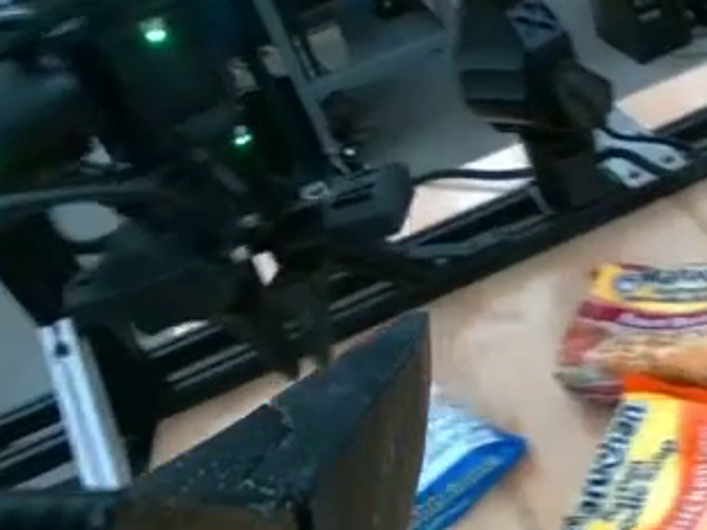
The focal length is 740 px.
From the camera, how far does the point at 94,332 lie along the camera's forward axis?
536mm

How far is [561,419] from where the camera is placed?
1.365ft

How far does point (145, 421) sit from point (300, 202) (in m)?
0.264

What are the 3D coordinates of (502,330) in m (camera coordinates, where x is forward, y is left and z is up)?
(0.498, -0.101, -0.044)

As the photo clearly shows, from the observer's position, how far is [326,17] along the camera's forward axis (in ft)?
10.497

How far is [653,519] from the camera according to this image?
1.011 feet

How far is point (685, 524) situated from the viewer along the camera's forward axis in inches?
11.69

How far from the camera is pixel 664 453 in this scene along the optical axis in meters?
0.333

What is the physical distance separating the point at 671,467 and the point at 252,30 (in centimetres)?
236.5

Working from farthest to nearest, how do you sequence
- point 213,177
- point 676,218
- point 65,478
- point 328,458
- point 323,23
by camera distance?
point 323,23 > point 65,478 > point 676,218 > point 213,177 > point 328,458

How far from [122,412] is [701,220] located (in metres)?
0.422

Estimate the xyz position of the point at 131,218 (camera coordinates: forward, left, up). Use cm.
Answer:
(35.6, 9.6, 2.2)

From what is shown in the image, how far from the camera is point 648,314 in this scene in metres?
0.405

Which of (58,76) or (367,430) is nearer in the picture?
(367,430)

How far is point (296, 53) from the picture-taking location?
258.3 cm

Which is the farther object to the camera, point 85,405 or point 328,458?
point 85,405

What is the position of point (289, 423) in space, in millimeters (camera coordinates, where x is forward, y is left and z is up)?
(73, 5, -15)

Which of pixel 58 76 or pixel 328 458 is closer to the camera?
pixel 328 458

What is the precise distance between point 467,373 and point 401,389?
1.316ft

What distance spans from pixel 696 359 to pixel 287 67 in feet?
7.771

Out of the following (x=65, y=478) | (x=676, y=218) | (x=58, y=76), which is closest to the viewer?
(x=58, y=76)

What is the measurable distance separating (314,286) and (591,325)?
161 millimetres

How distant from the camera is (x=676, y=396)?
355mm
